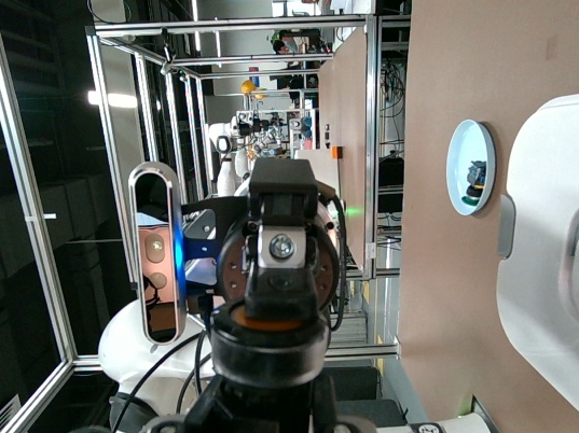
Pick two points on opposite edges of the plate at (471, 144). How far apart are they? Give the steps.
Actual size ≈ 17.8 cm
Edge pixels: (471, 120), (471, 213)
Size in the image = 213 − 120 = 93 px
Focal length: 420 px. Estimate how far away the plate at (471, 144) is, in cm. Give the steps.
Depth = focal length × actual size / size in the image = 420 × 17.8 / 93 = 80.4 cm
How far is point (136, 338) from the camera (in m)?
0.58
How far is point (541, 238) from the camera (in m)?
0.36
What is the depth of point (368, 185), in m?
2.00
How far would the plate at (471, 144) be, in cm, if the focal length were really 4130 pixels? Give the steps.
Depth = focal length × actual size / size in the image = 4130 × 17.8 / 93 = 790.5 cm
